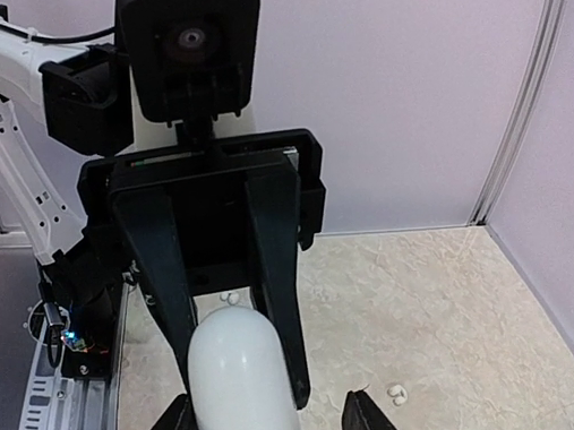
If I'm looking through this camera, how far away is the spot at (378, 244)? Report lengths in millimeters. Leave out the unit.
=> 691
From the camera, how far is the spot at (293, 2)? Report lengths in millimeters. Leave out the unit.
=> 482
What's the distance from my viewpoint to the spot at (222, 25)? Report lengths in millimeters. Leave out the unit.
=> 89
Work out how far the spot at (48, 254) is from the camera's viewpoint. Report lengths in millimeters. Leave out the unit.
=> 367
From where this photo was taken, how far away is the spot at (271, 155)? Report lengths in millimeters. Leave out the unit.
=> 146
